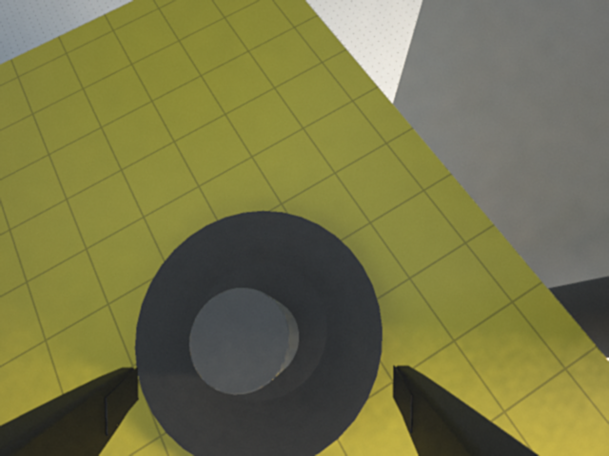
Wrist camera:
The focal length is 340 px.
**Does the cylinder at (x=243, y=340) lie farther from the camera than the plate at (x=319, y=361)?**
No.

**What's the as-the-crow-flies distance from the plate at (x=319, y=361) to the cylinder at (x=243, y=340)? Answer in centimetres. A rough figure will do.**
8 centimetres.

**Need the farther of pixel (x=61, y=58) and pixel (x=489, y=366) from the camera.**
Pixel (x=61, y=58).

**Tell me whether pixel (x=162, y=348) is closer to the camera than pixel (x=337, y=46).**
Yes.

**So how far away from us is pixel (x=322, y=403) in this picture? Answer in centimetres. A rough figure will do.**
22 centimetres.

